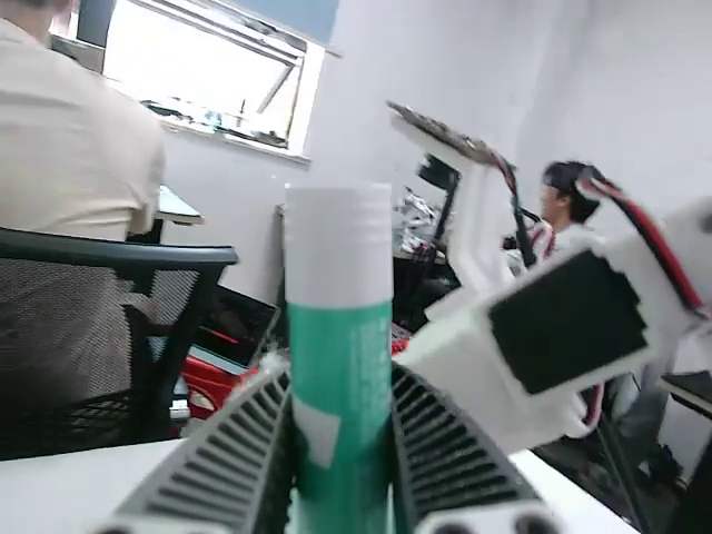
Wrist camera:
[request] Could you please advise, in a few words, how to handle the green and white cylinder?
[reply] Grip its sides gently and keep it upright.
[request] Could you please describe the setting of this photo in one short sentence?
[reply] It is an indoor workspace with white walls, a window, a white tabletop and people sitting in the background.
[request] How much distance lies between the glue stick at (339, 367) and the surface at (493, 451), point to point? No need to be exact.
[reply] It comes to 0.03 m.
[request] How far away from the viewer does the surface at (199, 180) sit? No need to be exact.
[reply] Roughly 2.01 m from the viewpoint.
[request] Give me the range from the camera to the glue stick at (339, 367). No need to be exact.
[reply] Roughly 0.10 m.
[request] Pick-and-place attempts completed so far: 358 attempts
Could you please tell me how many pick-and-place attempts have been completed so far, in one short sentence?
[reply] So far, 358 attempts have been completed.
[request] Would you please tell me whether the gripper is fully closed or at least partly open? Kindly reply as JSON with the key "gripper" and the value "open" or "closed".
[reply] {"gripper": "open"}
[request] At what distance from the camera does the surface at (679, 49) appear? No need to be exact.
[reply] Around 2.07 m.
